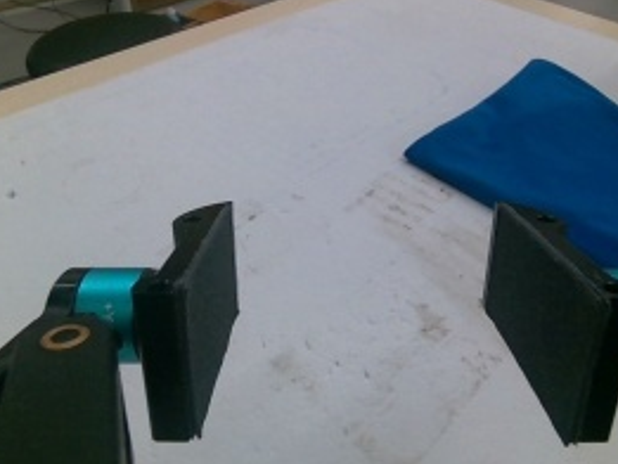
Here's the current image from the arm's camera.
Who's closer to the camera, the surface at (233, 93) or the surface at (604, 223)?
Answer:
surface at (604, 223)
Next: the surface at (325, 3) or the surface at (365, 434), which is closer to the camera?
Answer:
surface at (365, 434)
what is distance of the surface at (370, 100) to the camera
[centimetres]
Answer:
40.5
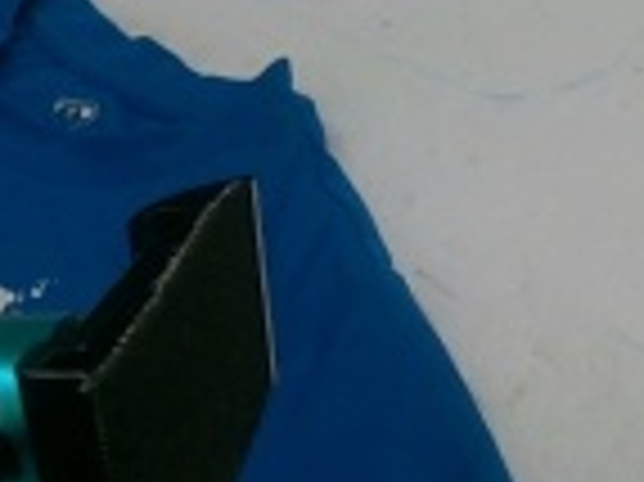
Who's closer to the camera, the surface at (628, 371) or the surface at (340, 159)?
Answer:
surface at (628, 371)
Next: the surface at (538, 358) or the surface at (448, 33), which is closer to the camera?
Answer:
surface at (538, 358)
what is distance of the surface at (340, 475) to the camera
[centimetres]
Answer:
20.9
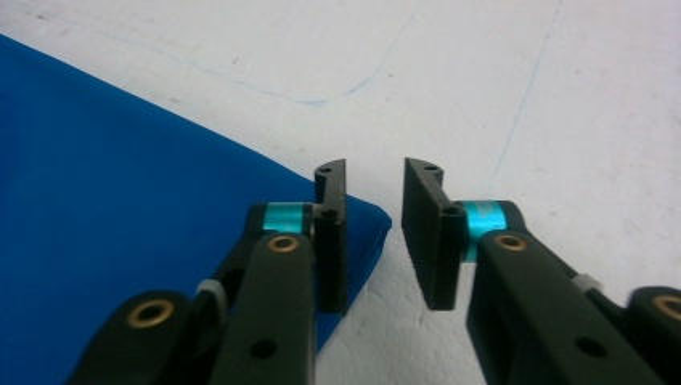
Who's closer to the camera, the surface at (77, 105) or the surface at (590, 175)?
Answer:
surface at (590, 175)
Next: the surface at (654, 193) or the surface at (95, 56), which is closer to the camera?
Answer:
surface at (654, 193)
what is distance of the surface at (201, 210) to the camera
[centimetres]
Answer:
14.2
